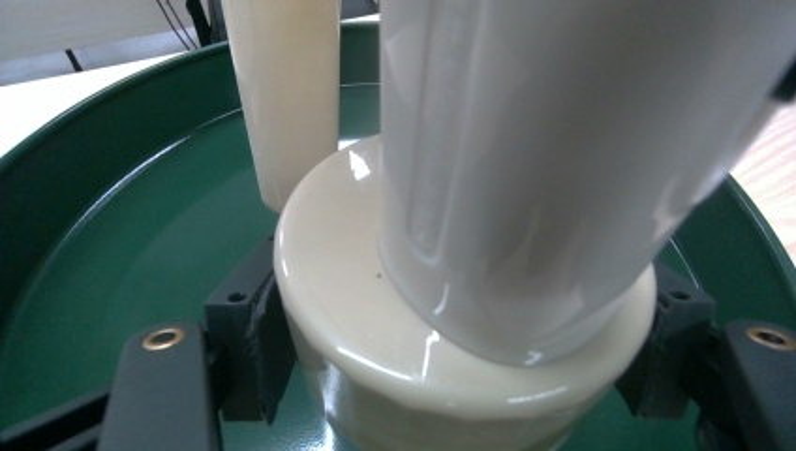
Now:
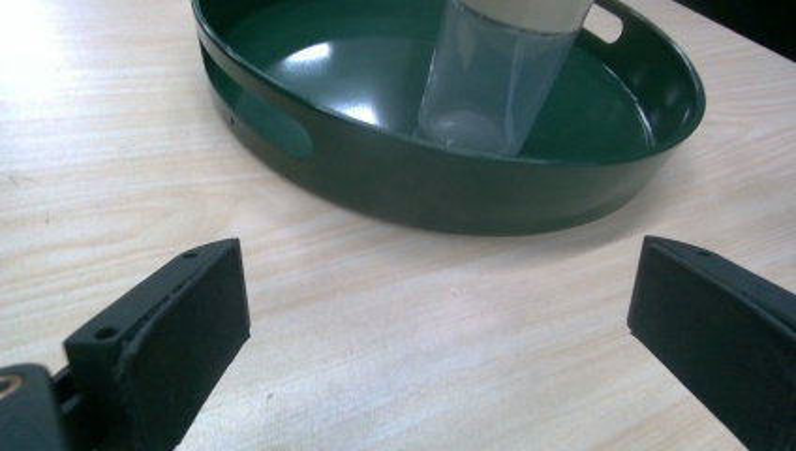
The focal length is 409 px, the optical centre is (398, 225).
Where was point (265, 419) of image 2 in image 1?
out of view
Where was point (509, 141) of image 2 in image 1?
out of view
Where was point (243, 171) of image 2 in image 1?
out of view
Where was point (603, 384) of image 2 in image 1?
out of view
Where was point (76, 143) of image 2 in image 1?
out of view
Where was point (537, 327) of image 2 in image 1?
out of view
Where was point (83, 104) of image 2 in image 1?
out of view
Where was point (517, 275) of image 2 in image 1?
out of view
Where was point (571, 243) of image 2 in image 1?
out of view
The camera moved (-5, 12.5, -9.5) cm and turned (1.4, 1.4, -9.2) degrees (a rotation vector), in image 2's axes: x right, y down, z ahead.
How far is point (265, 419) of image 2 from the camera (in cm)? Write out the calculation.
Same point in image 1: out of view, so can't triangulate
Depth ≈ 12.8 cm
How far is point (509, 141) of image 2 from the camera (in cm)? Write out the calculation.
Same point in image 1: out of view, so can't triangulate
Depth ≈ 20.9 cm
